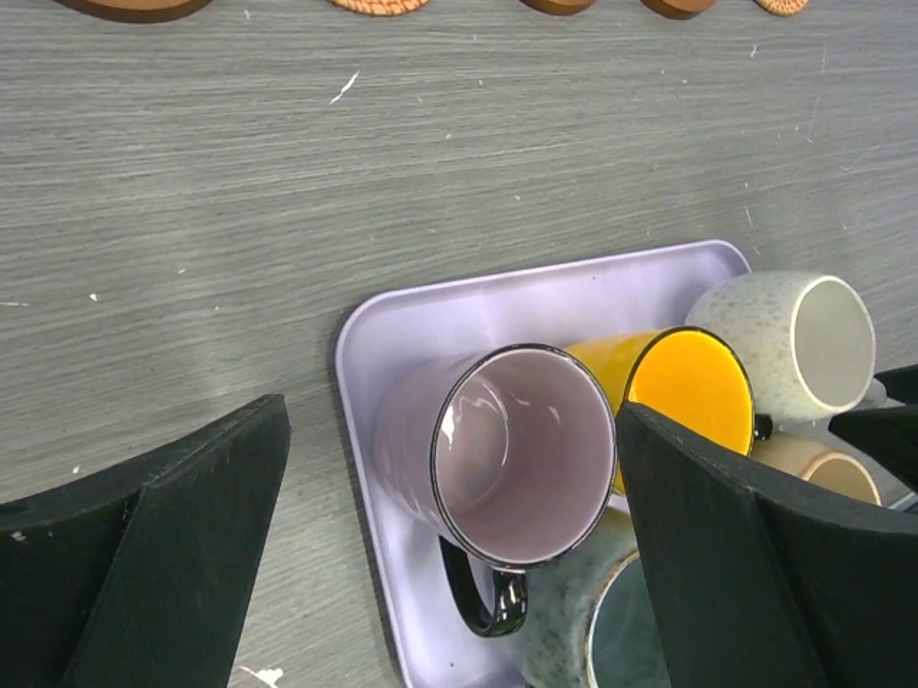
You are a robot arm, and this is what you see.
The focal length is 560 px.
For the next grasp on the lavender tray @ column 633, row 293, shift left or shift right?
The answer is right.

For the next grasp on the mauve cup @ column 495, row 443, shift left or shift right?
The answer is right.

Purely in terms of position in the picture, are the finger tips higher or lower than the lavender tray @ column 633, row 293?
In the picture, the finger tips appear lower than the lavender tray @ column 633, row 293.

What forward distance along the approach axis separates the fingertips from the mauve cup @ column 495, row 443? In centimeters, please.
Something like 7.0 cm.

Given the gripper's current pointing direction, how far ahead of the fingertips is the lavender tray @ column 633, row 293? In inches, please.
The lavender tray @ column 633, row 293 is 7.0 in ahead.

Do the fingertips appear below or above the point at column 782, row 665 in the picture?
The fingertips appear above the point at column 782, row 665 in the picture.

